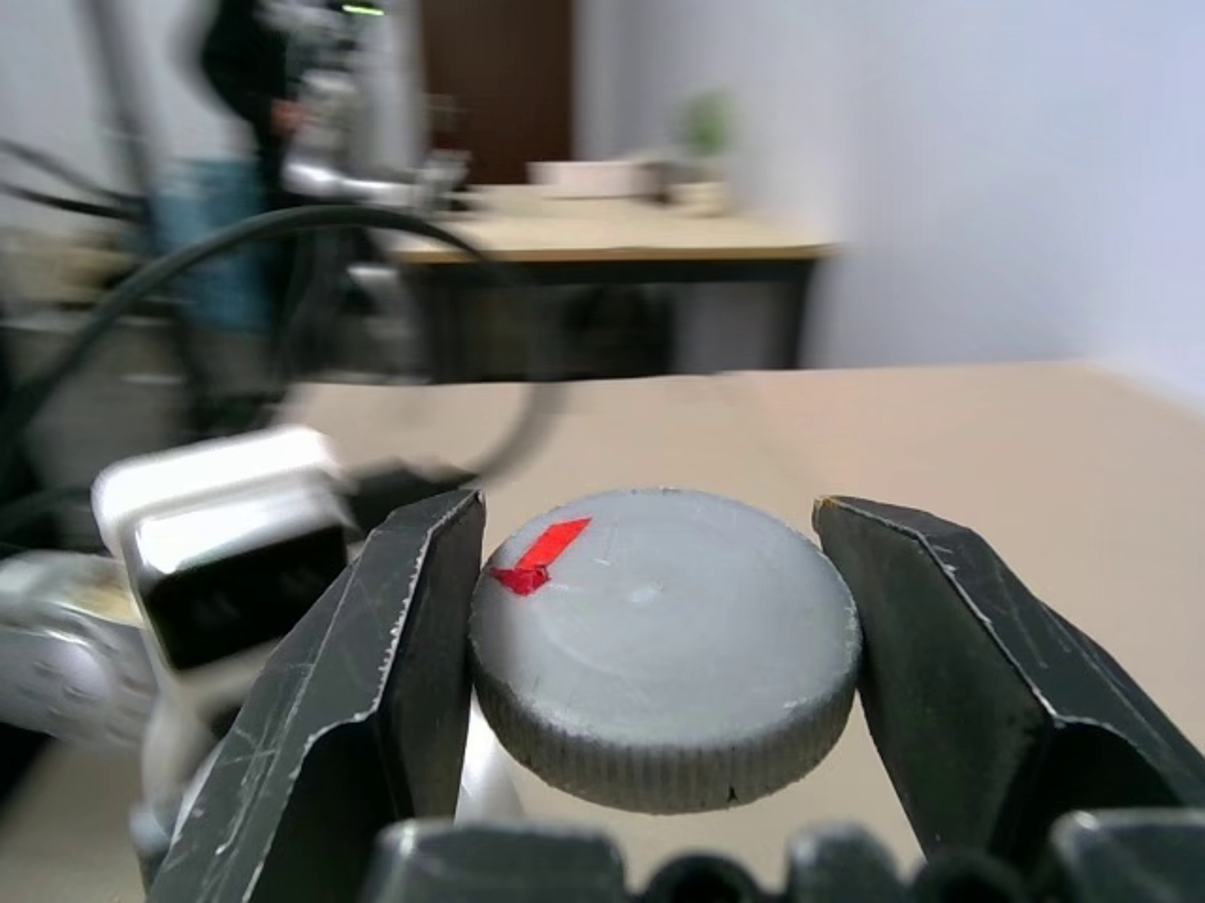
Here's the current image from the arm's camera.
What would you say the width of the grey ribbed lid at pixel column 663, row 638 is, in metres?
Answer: 0.042m
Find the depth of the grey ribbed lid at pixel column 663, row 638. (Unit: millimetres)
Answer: 81mm
